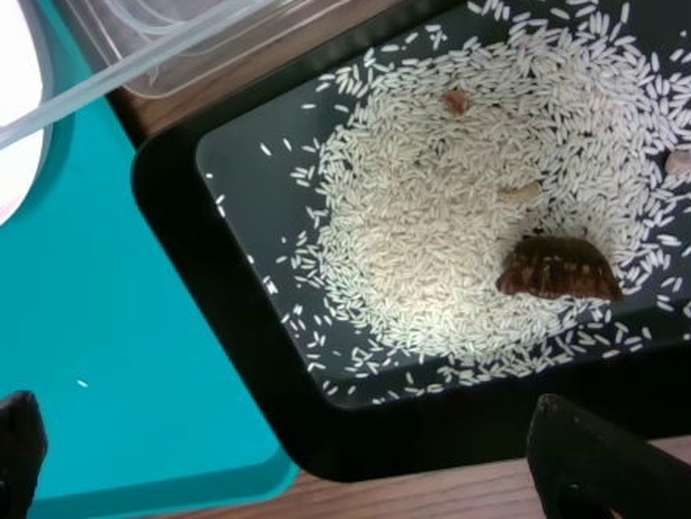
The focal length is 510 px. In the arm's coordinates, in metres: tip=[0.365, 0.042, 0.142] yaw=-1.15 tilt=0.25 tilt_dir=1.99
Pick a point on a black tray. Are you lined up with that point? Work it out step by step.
Black tray: pixel (680, 388)
Where the gripper would land: (367, 182)
Gap right in the picture ≈ 0.137 m
Gap up in the picture ≈ -0.072 m
Picture right, in the arm's axes = (cos(yaw), sin(yaw)) = (cos(-1.15), sin(-1.15)) = (0.408, -0.913)
Picture up, in the arm's axes = (-sin(yaw), cos(yaw)) = (0.913, 0.408)
Move = gap right × picture right + gap up × picture up = 0.137 × (0.408, -0.913) + (-0.072) × (0.913, 0.408) = (-0.010, -0.154) m
Goal = tip + move = (0.365, 0.042) + (-0.010, -0.154) = (0.355, -0.112) m
Length of the move = √((-0.010)² + (-0.154)²) = 0.154 m
Lined up (within 0.02 m)? 0.154 ≥ 0.02, so no
